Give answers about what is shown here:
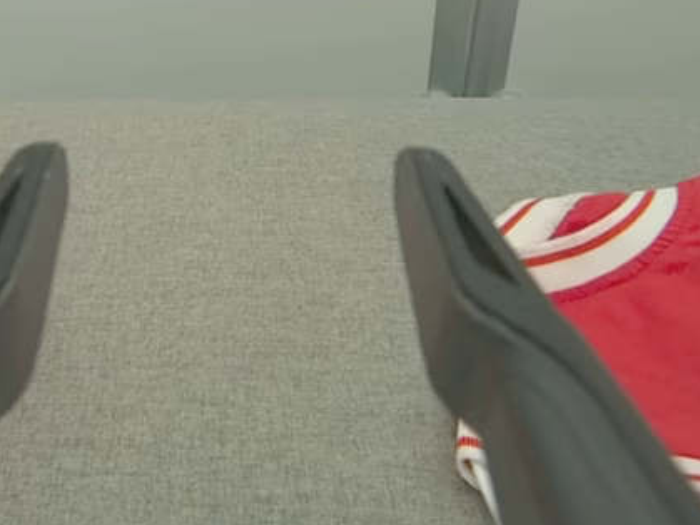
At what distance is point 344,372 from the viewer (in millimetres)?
299

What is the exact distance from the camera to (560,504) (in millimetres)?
72

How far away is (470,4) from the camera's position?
767 millimetres

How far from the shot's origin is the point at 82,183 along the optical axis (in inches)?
15.18

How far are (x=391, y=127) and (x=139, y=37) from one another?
387 millimetres

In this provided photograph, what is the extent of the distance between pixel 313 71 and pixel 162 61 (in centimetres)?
14.8

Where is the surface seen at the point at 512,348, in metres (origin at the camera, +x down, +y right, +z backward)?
(0.008, 0.015, -0.083)

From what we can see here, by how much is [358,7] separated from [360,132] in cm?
34.4

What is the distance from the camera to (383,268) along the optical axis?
34.6 cm

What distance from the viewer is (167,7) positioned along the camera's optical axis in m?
0.730

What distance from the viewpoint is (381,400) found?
290 mm

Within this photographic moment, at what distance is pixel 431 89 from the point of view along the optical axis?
0.810 m

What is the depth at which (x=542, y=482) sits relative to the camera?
7.4 cm

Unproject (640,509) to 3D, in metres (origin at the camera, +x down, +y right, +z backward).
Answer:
(0.018, 0.021, -0.070)

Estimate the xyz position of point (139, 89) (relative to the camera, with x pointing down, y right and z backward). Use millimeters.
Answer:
(-170, -207, -776)
